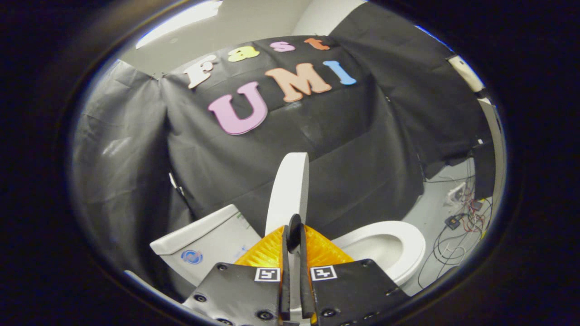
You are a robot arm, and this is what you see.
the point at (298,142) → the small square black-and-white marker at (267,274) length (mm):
688
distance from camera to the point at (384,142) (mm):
814
